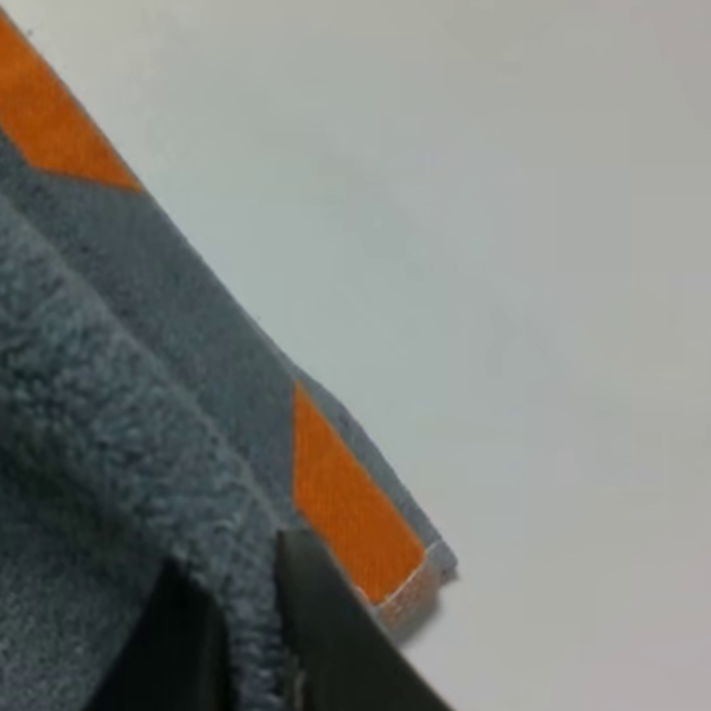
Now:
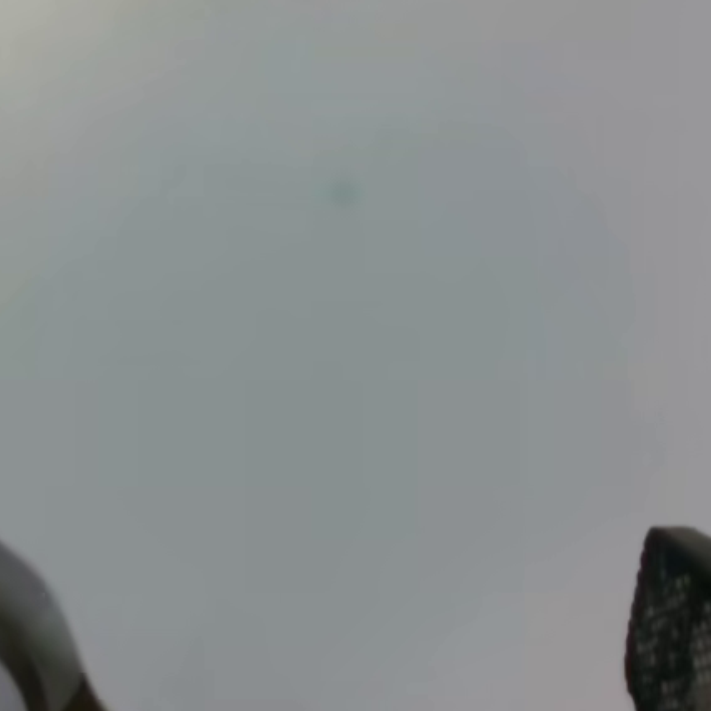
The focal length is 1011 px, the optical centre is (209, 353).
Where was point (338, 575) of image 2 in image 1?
out of view
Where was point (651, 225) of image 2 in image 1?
out of view
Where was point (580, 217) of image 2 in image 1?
out of view
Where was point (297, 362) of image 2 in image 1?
out of view
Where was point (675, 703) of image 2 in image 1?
on the gripper
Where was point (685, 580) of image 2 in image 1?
on the gripper
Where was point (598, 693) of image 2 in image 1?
out of view
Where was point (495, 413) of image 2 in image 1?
out of view
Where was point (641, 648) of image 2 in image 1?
on the gripper
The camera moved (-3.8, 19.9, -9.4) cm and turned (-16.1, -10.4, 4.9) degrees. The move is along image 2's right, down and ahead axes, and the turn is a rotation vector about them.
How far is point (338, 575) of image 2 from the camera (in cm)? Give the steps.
In image 1: out of view, so can't triangulate
Estimated depth ≈ 31.8 cm
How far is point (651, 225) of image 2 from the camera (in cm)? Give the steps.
In image 1: out of view, so can't triangulate
Estimated depth ≈ 31.5 cm
